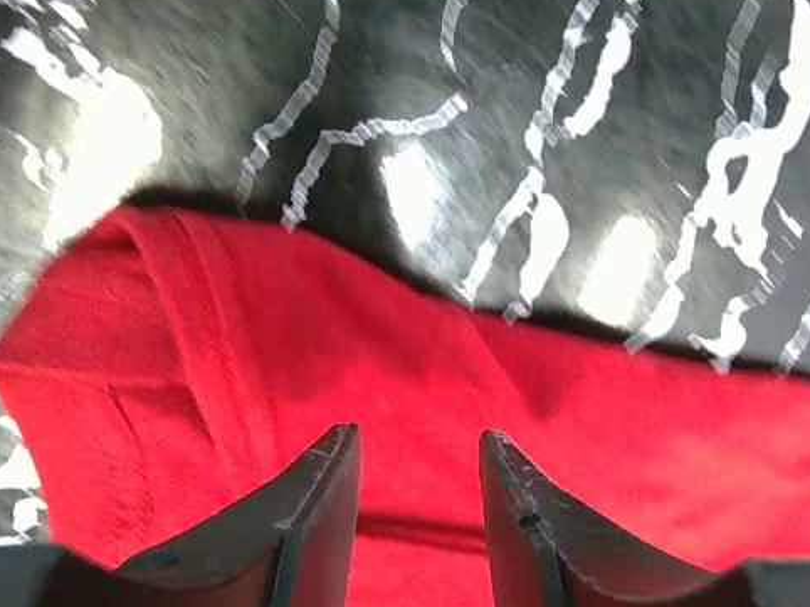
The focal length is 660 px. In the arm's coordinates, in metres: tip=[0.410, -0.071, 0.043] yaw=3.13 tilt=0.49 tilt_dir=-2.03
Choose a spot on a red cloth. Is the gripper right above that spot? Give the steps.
Red cloth: at (187, 347)
Where the gripper would land: (399, 398)
Gap right in the picture ≈ -0.049 m
Gap up in the picture ≈ 0.020 m
Picture right, in the arm's axes = (cos(yaw), sin(yaw)) = (cos(3.13), sin(3.13)) = (-1.000, 0.012)
Picture up, in the arm's axes = (-sin(yaw), cos(yaw)) = (-0.012, -1.000)
Move = gap right × picture right + gap up × picture up = -0.049 × (-1.000, 0.012) + 0.020 × (-0.012, -1.000) = (0.049, -0.021) m
Goal = tip + move = (0.410, -0.071) + (0.049, -0.021) = (0.459, -0.092) m
Distance to move = √(0.049² + (-0.021)²) = 0.053 m
Lined up (within 0.02 m)? 0.053 ≥ 0.02, so no
